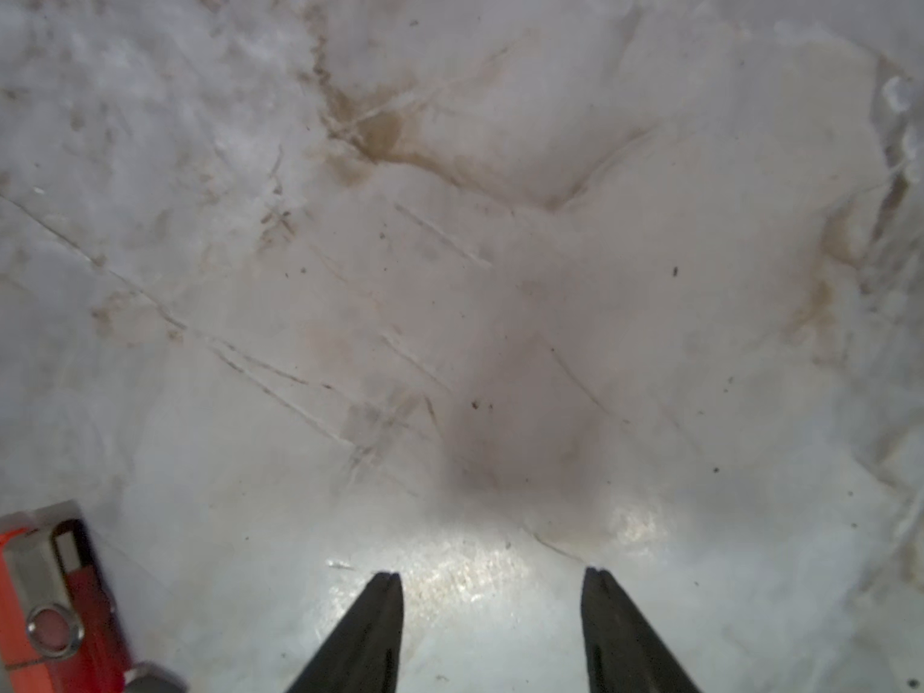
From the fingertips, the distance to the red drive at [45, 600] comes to 0.140 m.
